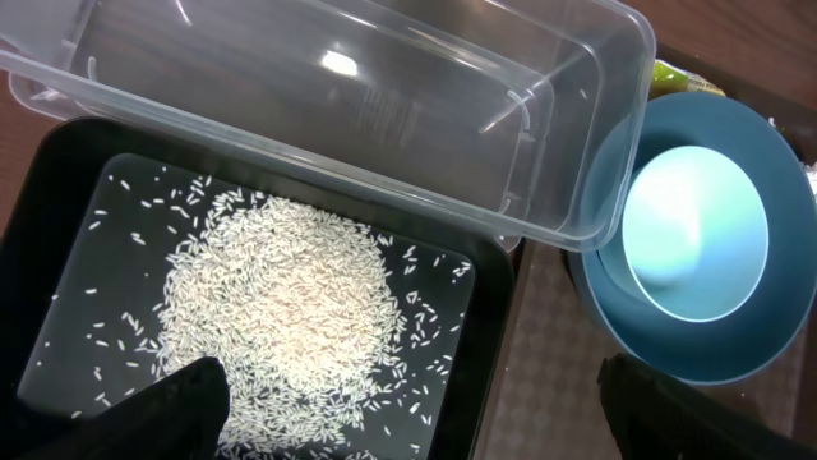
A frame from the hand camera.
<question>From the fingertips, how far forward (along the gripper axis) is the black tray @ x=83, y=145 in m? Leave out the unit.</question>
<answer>0.160</answer>
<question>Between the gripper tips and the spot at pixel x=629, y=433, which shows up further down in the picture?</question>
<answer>the spot at pixel x=629, y=433</answer>
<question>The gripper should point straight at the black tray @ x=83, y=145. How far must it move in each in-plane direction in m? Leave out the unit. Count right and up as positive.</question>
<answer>[-0.187, +0.013]</answer>
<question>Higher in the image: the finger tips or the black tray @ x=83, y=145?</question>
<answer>the black tray @ x=83, y=145</answer>
